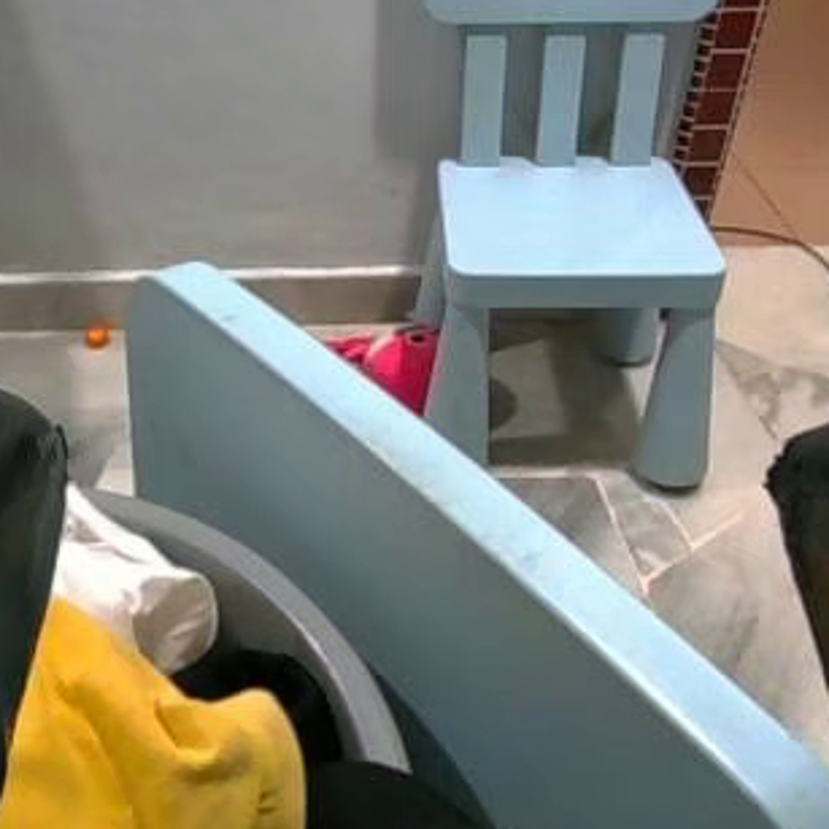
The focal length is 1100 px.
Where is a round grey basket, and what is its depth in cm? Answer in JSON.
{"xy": [268, 617], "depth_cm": 42.2}
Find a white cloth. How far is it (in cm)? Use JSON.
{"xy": [160, 606], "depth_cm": 37.6}
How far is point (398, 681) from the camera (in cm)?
41.0
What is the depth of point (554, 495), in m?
1.304
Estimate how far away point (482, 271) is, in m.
1.157
